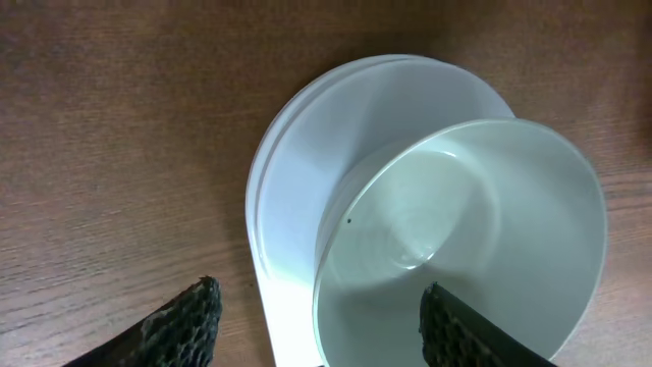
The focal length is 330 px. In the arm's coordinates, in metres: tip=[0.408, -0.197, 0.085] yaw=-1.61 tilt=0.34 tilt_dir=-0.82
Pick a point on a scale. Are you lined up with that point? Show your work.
Scale: pixel (295, 184)
Spot straight below the gripper: (317, 286)
Error right in the picture ≈ 0.000 m
Error up in the picture ≈ 0.023 m
Picture right, in the arm's axes = (cos(yaw), sin(yaw)) = (cos(-1.61), sin(-1.61)) = (-0.039, -0.999)
Picture up, in the arm's axes = (-sin(yaw), cos(yaw)) = (0.999, -0.039)
Move = error right × picture right + error up × picture up = 0.000 × (-0.039, -0.999) + 0.023 × (0.999, -0.039) = (0.023, -0.001) m
Goal = tip + move = (0.408, -0.197) + (0.023, -0.001) = (0.431, -0.198) m
Length of the move = √(0.023² + (-0.001)²) = 0.023 m
Lined up (within 0.02 m)? 0.023 ≥ 0.02, so no
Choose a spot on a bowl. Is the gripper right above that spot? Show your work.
Bowl: pixel (459, 213)
Spot straight below the gripper: (317, 286)
Error right in the picture ≈ 0.081 m
Error up in the picture ≈ 0.005 m
Picture right, in the arm's axes = (cos(yaw), sin(yaw)) = (cos(-1.61), sin(-1.61)) = (-0.039, -0.999)
Picture up, in the arm's axes = (-sin(yaw), cos(yaw)) = (0.999, -0.039)
Move = error right × picture right + error up × picture up = 0.081 × (-0.039, -0.999) + 0.005 × (0.999, -0.039) = (0.002, -0.081) m
Goal = tip + move = (0.408, -0.197) + (0.002, -0.081) = (0.410, -0.278) m
Length of the move = √(0.002² + (-0.081)²) = 0.081 m
Lined up (within 0.02 m)? 0.081 ≥ 0.02, so no
